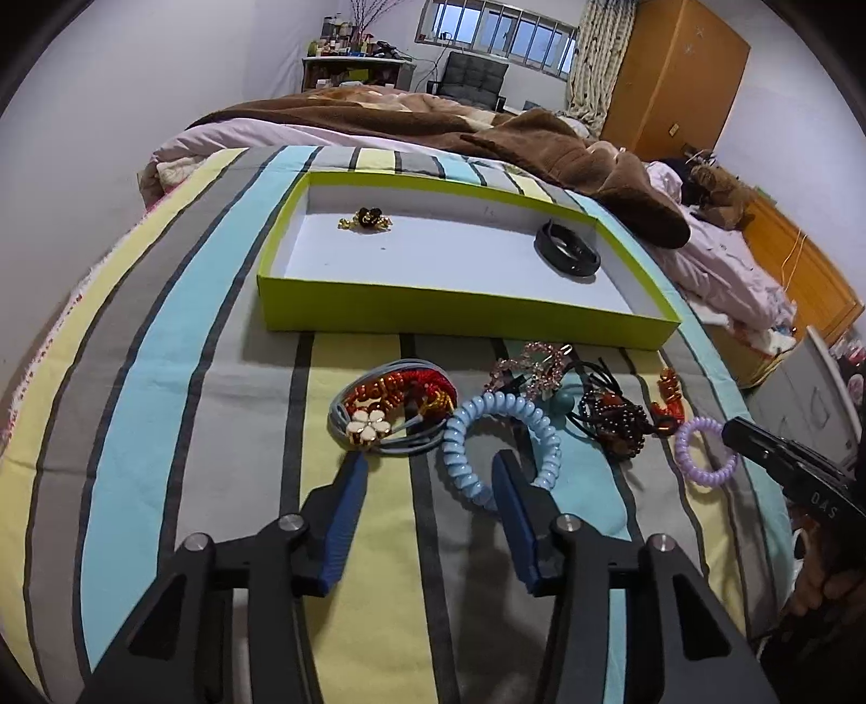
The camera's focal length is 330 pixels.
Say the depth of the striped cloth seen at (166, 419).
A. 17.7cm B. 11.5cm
B
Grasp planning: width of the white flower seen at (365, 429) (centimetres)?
1.7cm
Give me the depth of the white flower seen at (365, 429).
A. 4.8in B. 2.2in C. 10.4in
A
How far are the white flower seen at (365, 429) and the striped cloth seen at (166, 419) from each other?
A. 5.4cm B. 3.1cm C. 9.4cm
C
